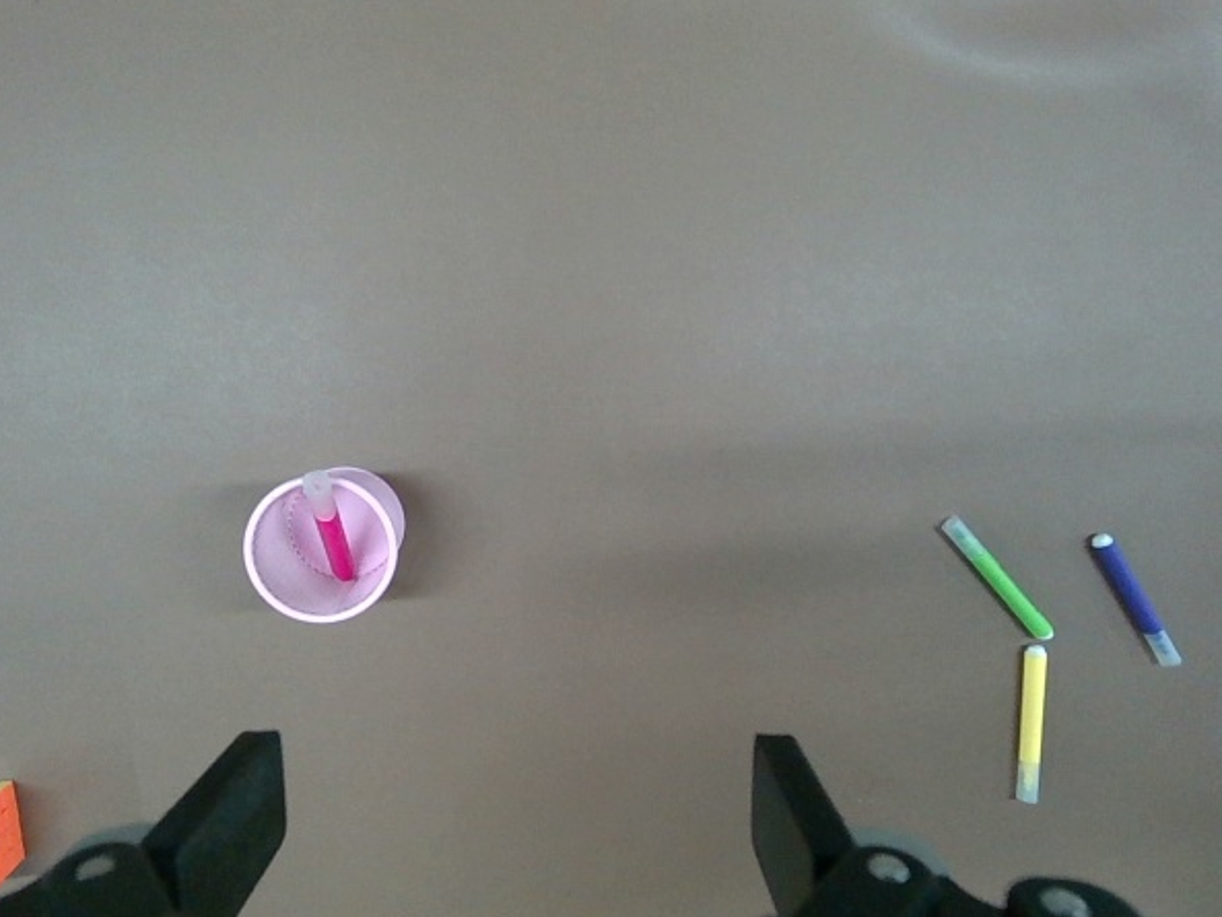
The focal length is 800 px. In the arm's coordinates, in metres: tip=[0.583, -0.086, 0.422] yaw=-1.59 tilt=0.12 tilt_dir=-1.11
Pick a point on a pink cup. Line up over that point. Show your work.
Pink cup: at (285, 559)
Going straight down, the gripper lands at: (497, 546)
Offset right in the picture ~ -0.142 m
Offset up in the picture ~ 0.001 m
Picture right, in the arm's axes = (cos(yaw), sin(yaw)) = (cos(-1.59), sin(-1.59)) = (-0.019, -1.000)
Picture up, in the arm's axes = (-sin(yaw), cos(yaw)) = (1.000, -0.019)
Move = offset right * picture right + offset up * picture up = -0.142 * (-0.019, -1.000) + 0.001 * (1.000, -0.019) = (0.004, 0.142) m
New position = tip + move = (0.583, -0.086) + (0.004, 0.142) = (0.587, 0.056) m
Distance to move = sqrt(0.004**2 + 0.142**2) = 0.142 m
Lined up before the move (within 0.02 m)? 0.142 >= 0.02, so no
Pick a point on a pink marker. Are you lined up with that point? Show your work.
Pink marker: at (318, 487)
Going straight down, the gripper lands at: (497, 546)
Offset right in the picture ~ -0.103 m
Offset up in the picture ~ 0.051 m
Picture right, in the arm's axes = (cos(yaw), sin(yaw)) = (cos(-1.59), sin(-1.59)) = (-0.019, -1.000)
Picture up, in the arm's axes = (-sin(yaw), cos(yaw)) = (1.000, -0.019)
Move = offset right * picture right + offset up * picture up = -0.103 * (-0.019, -1.000) + 0.051 * (1.000, -0.019) = (0.053, 0.102) m
New position = tip + move = (0.583, -0.086) + (0.053, 0.102) = (0.636, 0.016) m
Distance to move = sqrt(0.053**2 + 0.102**2) = 0.115 m
Lined up (within 0.02 m)? 0.115 >= 0.02, so no
